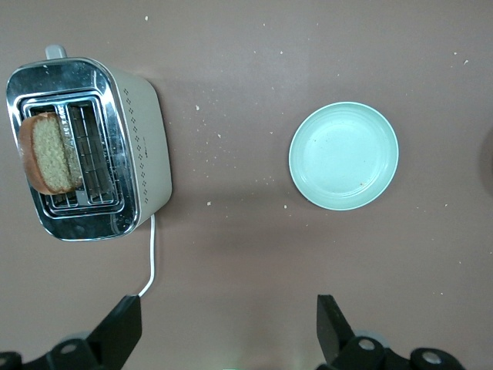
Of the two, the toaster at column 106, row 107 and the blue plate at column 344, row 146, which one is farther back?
the blue plate

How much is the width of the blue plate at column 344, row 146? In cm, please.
~19.7 centimeters

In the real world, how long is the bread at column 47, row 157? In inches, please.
~4.0 inches

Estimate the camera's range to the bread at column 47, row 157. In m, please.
~0.373 meters

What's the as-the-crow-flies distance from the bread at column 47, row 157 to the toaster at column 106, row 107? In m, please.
~0.097 meters

